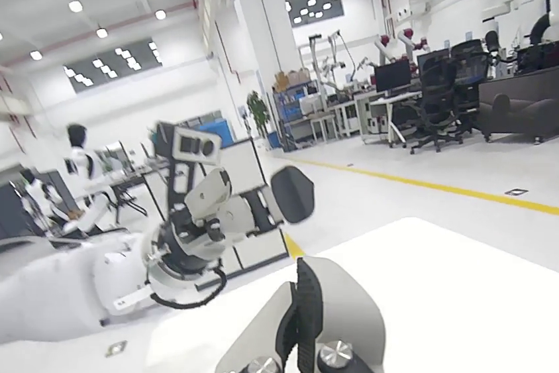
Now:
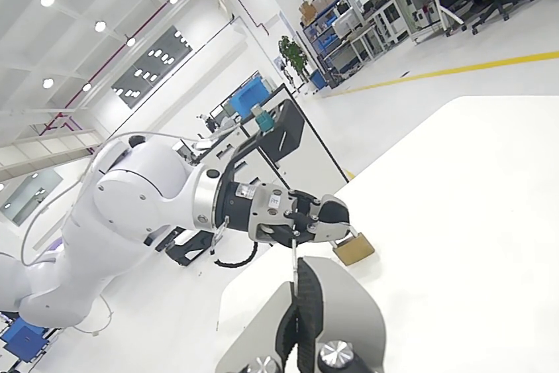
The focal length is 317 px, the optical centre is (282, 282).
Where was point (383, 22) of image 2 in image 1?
[342, 115]
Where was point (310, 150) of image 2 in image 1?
hidden
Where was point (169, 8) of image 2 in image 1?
[153, 20]
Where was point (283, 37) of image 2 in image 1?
[254, 92]
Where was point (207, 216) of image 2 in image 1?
moved
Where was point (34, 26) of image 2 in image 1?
out of view
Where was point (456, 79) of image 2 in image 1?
[386, 183]
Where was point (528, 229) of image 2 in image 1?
[470, 355]
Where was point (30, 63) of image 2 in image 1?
out of view
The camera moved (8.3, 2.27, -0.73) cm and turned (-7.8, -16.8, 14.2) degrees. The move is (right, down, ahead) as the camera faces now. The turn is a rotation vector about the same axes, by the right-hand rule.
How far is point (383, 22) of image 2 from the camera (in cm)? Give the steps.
Same point in image 1: (342, 115)
Lens distortion: too large to triangulate
Estimated depth: about 493.6 cm
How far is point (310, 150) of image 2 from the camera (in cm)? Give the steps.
Same point in image 1: hidden, so can't triangulate
Estimated depth: about 202.2 cm
